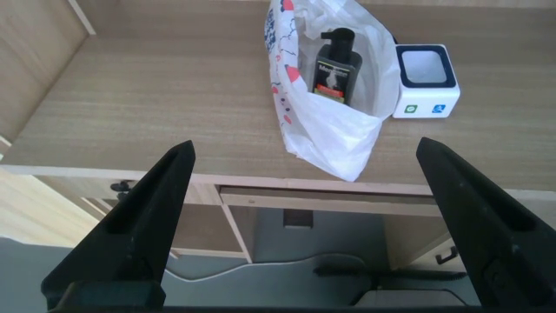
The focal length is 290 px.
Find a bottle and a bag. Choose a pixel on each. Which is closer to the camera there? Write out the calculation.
Bottle: pixel (339, 61), depth ≈ 38.8 cm
Bag: pixel (331, 129), depth ≈ 33.1 cm
Depths: 33.1 < 38.8
Answer: bag
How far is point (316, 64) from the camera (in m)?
0.41
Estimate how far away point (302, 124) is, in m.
0.37
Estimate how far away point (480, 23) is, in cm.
60.2
